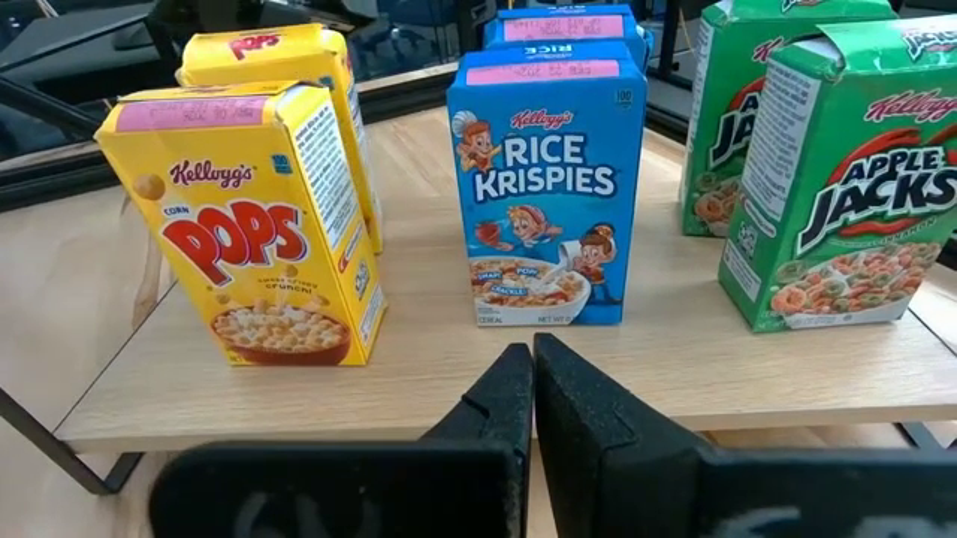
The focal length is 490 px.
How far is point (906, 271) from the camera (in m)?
0.202
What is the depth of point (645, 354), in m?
0.227
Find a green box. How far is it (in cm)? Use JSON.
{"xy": [845, 214], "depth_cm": 18.8}
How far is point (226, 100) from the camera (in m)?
0.169
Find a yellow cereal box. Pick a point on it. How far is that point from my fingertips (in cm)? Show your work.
Where the fingertips would meet: at (526, 355), depth ≈ 10.9 cm
Yellow cereal box: at (228, 156), depth ≈ 17.3 cm
Forward = object depth - fingertip depth = 17.3 - 10.9 = 6.4 cm
Right of the fingertips ≈ -9.9 cm
Down from the fingertips ≈ -5.9 cm
Straight-line distance = sqrt(forward^2 + right^2 + down^2) = sqrt(6.4^2 + (-9.9)^2 + (-5.9)^2) = 13.2 cm
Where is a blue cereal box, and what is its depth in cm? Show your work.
Location: (546, 106)
Edges: (458, 185), (635, 182)
Size in pixels = sqrt((635 - 458)^2 + (185 - 182)^2) = 177 px
Actual size ≈ 6.7 cm
Depth = focal length * actual size / size in pixels = 490 * 6.7 / 177 = 18.5 cm
